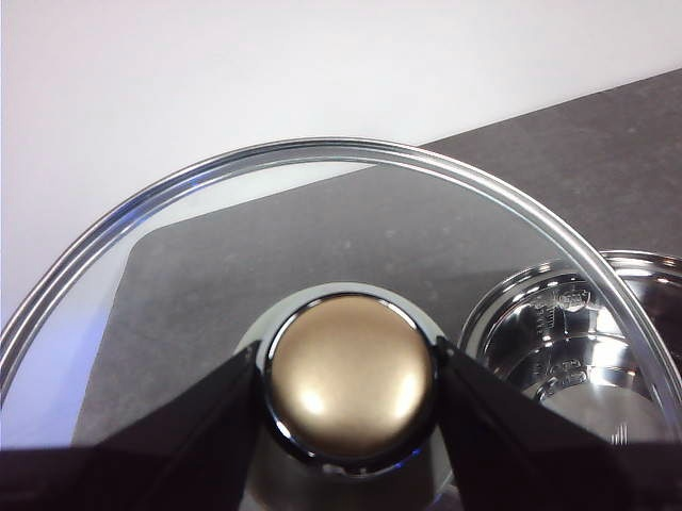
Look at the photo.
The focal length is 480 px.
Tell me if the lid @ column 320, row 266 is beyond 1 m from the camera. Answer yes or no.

No

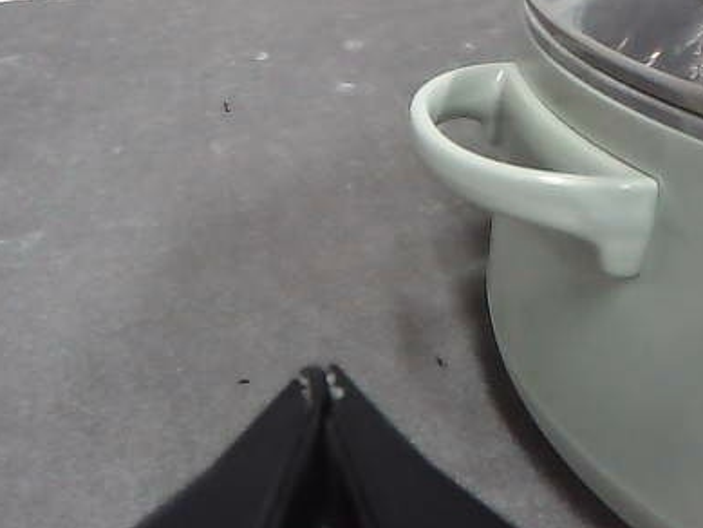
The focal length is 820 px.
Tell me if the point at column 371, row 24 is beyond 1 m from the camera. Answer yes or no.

No

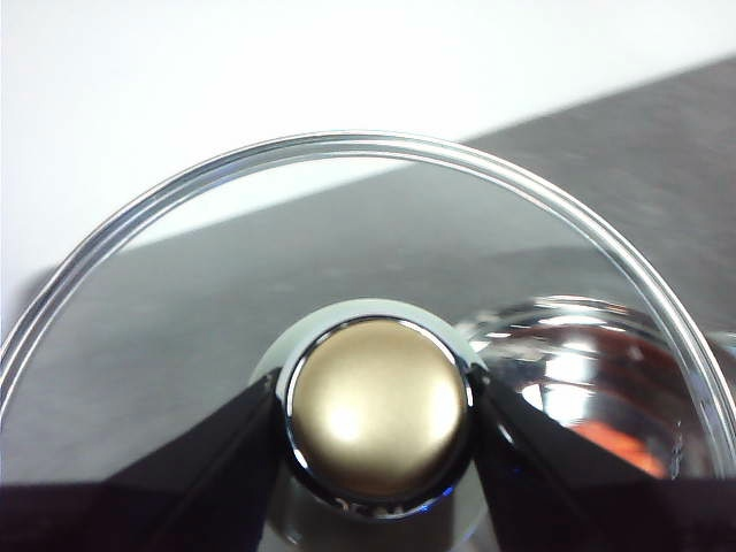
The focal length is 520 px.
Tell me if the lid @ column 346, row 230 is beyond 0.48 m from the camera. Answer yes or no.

Yes

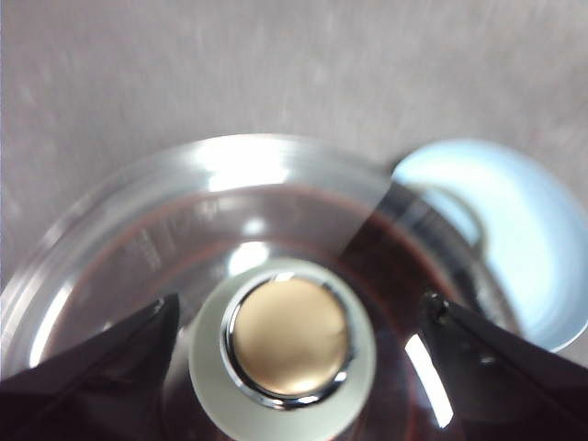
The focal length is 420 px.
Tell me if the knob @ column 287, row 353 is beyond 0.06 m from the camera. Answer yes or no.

Yes

